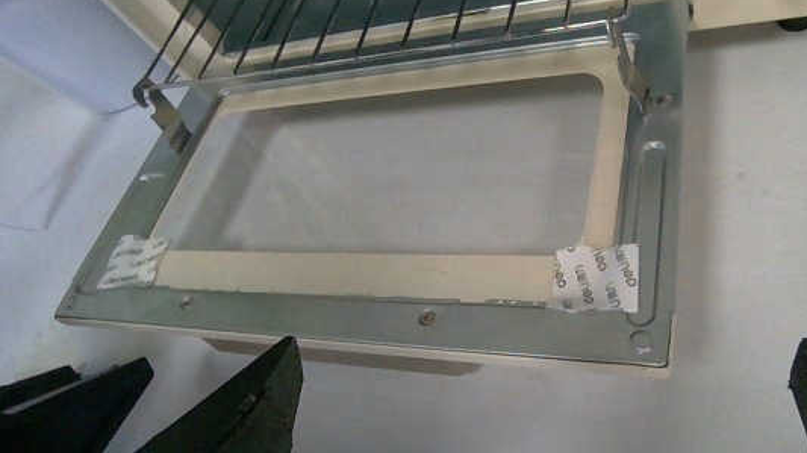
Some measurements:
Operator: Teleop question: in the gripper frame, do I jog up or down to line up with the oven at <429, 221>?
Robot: down
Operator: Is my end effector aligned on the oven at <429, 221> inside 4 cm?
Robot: No
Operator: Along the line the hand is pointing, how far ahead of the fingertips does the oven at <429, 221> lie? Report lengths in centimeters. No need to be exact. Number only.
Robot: 18
